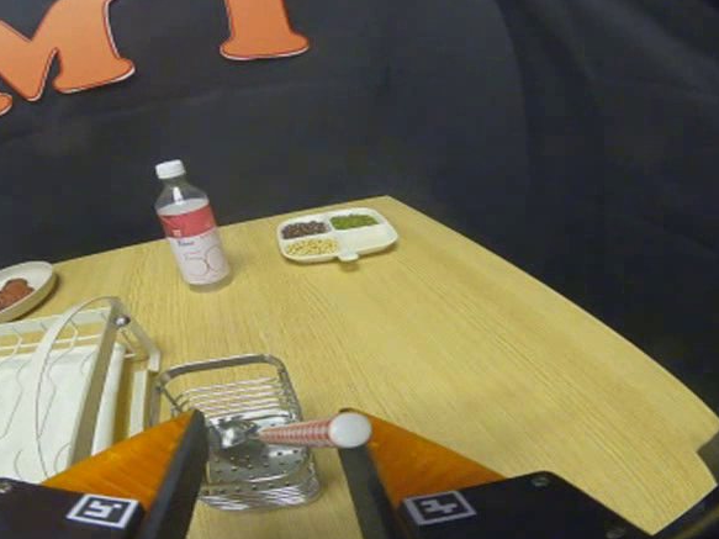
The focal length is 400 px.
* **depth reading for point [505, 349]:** 36.2 cm
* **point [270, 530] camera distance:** 19.9 cm
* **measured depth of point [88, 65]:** 49.2 cm
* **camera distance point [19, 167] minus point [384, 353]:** 13.8 cm
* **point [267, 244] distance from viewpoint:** 58.0 cm
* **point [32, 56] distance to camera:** 43.7 cm
